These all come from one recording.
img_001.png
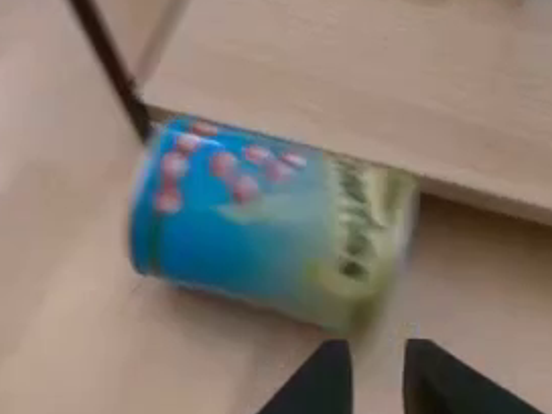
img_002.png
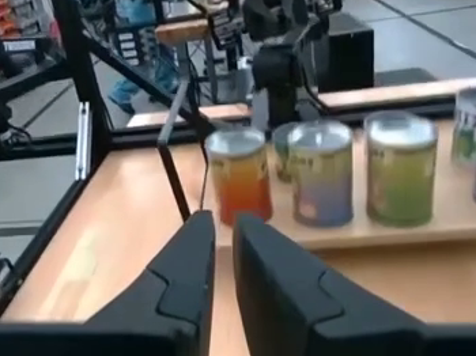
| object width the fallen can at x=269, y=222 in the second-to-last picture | 63 millimetres |
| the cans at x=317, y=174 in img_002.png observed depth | 459 millimetres |
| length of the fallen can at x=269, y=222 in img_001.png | 99 millimetres |
